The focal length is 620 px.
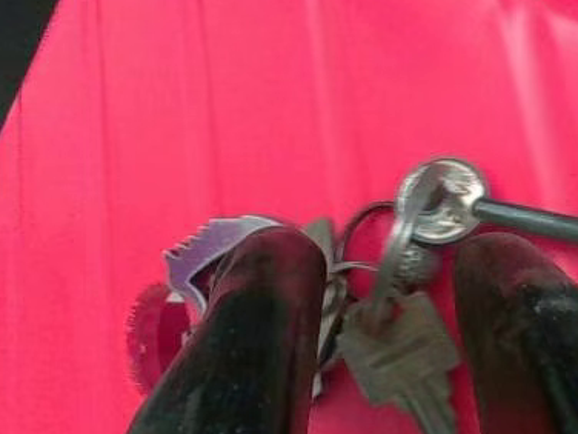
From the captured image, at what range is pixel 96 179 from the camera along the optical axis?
0.714ft

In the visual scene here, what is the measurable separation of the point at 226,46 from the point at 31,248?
0.111 m

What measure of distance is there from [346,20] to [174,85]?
0.210ft

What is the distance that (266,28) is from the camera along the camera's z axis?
174 millimetres

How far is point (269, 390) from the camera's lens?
0.062m

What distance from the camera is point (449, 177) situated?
0.132 metres

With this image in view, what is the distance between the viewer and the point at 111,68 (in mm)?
219

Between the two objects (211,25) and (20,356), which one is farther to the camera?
(20,356)

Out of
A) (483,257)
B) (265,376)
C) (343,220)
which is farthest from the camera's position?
(343,220)

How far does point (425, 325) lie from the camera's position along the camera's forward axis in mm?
113

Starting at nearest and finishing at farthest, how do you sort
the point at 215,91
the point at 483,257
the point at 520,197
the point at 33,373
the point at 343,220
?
the point at 483,257 → the point at 520,197 → the point at 343,220 → the point at 215,91 → the point at 33,373

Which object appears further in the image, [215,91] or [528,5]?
[215,91]

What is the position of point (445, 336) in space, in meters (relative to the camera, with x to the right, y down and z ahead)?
(0.028, 0.022, 0.111)

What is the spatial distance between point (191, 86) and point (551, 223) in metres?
0.119

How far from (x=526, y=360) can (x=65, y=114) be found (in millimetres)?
208

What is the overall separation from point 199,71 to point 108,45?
51 millimetres

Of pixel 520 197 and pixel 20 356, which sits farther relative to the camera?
pixel 20 356

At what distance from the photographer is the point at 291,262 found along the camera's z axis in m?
0.084

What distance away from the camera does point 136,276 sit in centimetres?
19.4

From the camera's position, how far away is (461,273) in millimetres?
88

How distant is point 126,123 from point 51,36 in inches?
2.67

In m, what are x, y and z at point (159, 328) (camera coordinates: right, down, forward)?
(-0.035, 0.030, 0.175)

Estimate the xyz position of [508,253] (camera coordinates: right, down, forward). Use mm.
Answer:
(30, 5, 82)
